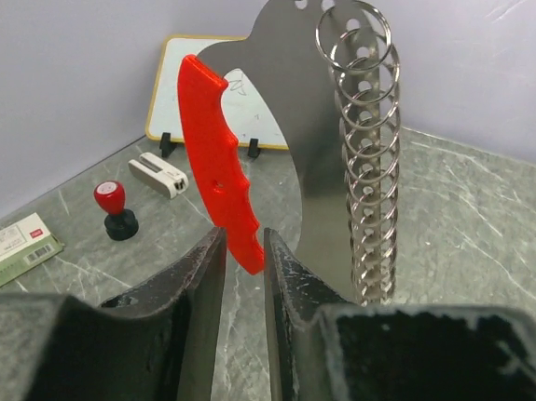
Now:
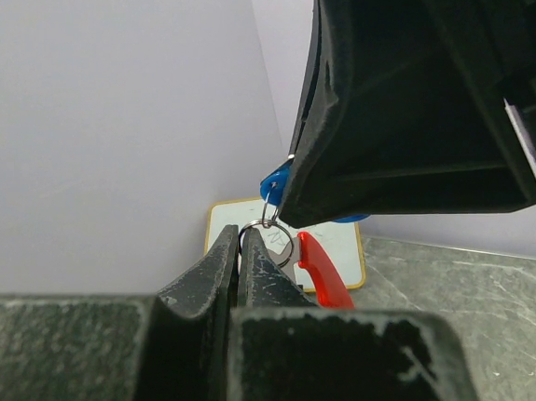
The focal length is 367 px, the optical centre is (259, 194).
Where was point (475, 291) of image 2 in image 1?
[426, 172]
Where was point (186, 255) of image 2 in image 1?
[133, 90]
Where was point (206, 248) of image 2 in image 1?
[156, 86]
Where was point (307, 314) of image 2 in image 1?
on the gripper
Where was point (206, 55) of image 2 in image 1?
out of view
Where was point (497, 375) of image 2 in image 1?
[428, 244]
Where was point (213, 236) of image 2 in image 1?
[166, 73]
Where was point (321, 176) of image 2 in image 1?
moved
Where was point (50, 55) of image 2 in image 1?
out of view
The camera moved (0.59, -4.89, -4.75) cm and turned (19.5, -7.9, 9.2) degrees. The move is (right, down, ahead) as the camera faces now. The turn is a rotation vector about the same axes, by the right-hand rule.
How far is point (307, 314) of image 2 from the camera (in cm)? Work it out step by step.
Same point in image 1: it moves with the camera, so can't triangulate
Depth by eye ≈ 3.4 cm
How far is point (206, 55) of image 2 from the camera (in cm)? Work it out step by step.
Same point in image 1: out of view, so can't triangulate
Depth by eye ≈ 72.0 cm
